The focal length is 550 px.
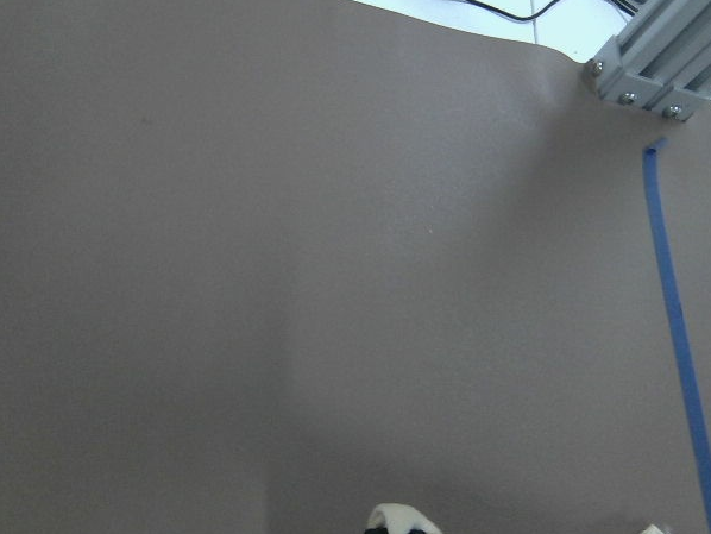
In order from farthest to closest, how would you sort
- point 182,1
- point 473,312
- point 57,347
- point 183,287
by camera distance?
point 182,1
point 473,312
point 183,287
point 57,347

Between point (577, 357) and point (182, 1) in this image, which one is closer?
point (577, 357)

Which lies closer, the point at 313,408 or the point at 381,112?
the point at 313,408

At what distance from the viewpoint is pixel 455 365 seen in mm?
241

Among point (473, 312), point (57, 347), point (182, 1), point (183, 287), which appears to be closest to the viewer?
point (57, 347)

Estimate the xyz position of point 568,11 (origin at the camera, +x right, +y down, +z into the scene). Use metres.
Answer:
(0.210, -0.252, 0.543)

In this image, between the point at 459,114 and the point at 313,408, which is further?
the point at 459,114

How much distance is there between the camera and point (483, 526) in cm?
21.6

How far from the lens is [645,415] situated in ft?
0.84

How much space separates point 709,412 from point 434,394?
0.14 meters

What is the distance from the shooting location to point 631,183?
1.044 feet

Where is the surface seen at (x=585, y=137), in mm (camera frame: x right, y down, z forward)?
(135, -76, 323)

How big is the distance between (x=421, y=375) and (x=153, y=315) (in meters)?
0.11

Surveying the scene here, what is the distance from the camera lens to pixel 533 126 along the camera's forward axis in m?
0.32

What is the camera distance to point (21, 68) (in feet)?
0.80

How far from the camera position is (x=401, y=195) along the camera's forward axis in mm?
271

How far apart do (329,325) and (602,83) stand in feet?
0.76

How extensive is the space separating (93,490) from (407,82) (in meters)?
0.24

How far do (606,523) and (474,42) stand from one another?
26.5cm

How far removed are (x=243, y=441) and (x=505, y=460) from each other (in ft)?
0.35

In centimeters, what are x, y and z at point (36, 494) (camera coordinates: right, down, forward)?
(-10.5, 7.5, 18.2)

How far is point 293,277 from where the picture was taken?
9.38 inches

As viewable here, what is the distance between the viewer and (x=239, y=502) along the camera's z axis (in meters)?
0.20
